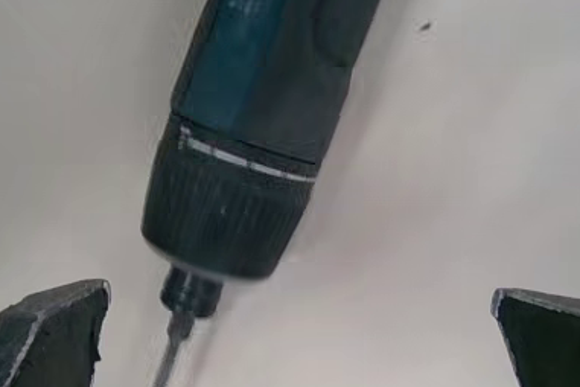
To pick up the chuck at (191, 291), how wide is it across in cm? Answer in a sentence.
The chuck at (191, 291) measures 1.4 cm across.

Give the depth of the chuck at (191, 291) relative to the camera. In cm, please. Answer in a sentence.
The depth of the chuck at (191, 291) is 15.1 cm.

